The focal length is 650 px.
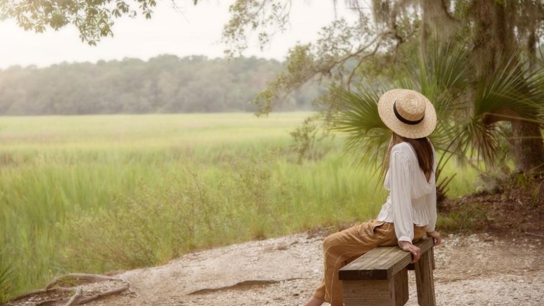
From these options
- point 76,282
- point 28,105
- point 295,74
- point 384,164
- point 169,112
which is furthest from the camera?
point 169,112

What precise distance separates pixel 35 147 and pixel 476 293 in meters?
13.2

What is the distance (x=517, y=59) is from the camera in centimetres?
680

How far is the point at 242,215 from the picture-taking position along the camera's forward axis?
9.61 meters

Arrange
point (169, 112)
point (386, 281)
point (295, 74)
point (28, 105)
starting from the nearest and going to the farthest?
point (386, 281)
point (295, 74)
point (28, 105)
point (169, 112)

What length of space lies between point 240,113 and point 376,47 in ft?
119

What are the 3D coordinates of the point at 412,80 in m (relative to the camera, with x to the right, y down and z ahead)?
(1.47, -0.76, 6.78)

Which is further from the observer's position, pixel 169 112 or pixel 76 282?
pixel 169 112

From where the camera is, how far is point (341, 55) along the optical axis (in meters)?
10.5

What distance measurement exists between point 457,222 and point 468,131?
109 cm

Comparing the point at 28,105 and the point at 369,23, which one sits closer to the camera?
the point at 369,23

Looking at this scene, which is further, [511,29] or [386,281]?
[511,29]

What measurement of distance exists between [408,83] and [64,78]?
2737 cm

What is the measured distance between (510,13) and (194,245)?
487 centimetres

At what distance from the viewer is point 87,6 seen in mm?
6256

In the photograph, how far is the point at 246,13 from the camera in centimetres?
993

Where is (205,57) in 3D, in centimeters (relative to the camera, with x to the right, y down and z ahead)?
(-402, -582, 3986)

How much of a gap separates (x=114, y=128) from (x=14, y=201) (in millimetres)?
12763

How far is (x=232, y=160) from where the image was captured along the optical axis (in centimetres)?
1007

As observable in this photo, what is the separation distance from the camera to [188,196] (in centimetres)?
903

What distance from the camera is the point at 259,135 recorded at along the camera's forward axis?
23542 mm

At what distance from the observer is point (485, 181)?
8.61 metres

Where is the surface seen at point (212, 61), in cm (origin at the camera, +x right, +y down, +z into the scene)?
(-354, -543, 3863)
